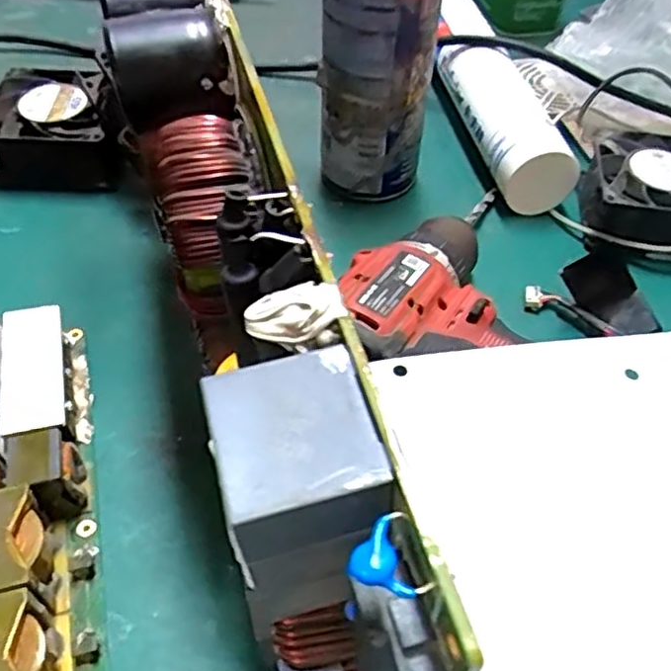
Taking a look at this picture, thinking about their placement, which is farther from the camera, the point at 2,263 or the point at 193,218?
the point at 2,263

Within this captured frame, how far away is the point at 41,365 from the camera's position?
1.014ft

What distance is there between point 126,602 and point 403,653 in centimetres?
21.6

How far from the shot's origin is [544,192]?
42.3 centimetres

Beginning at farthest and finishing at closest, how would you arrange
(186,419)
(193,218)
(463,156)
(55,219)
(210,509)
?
1. (463,156)
2. (55,219)
3. (186,419)
4. (210,509)
5. (193,218)

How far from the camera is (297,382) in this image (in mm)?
106

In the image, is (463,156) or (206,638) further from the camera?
(463,156)

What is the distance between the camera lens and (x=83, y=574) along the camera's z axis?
27.8cm

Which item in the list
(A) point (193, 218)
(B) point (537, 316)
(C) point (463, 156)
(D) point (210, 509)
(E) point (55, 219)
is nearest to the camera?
(A) point (193, 218)

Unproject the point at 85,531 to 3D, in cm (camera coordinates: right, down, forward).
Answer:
(-10.8, 8.5, 29.3)

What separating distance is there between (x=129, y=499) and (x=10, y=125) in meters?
0.27

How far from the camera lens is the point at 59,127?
427 millimetres

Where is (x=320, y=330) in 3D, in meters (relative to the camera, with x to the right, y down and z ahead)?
(-0.002, -0.001, 0.114)

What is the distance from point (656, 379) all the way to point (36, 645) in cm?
27.2

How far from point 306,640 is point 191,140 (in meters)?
0.12

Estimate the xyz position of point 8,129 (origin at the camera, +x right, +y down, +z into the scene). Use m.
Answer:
(-0.204, -0.128, 0.434)

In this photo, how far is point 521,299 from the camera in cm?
39.0

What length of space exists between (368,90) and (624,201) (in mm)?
165

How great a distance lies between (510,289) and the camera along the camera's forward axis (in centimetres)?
39.0

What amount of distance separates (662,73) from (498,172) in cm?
13.3

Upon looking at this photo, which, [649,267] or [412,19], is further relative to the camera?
[649,267]

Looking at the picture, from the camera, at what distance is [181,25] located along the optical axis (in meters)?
0.18

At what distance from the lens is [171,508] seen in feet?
1.00
